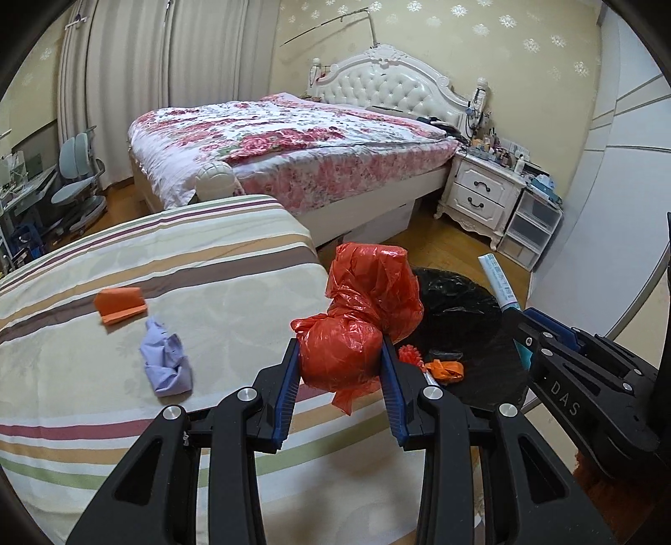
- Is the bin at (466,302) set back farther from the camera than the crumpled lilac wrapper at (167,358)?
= yep
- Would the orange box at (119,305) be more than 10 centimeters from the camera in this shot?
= yep
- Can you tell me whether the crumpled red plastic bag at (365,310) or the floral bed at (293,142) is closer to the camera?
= crumpled red plastic bag
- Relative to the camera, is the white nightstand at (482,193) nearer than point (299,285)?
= nope
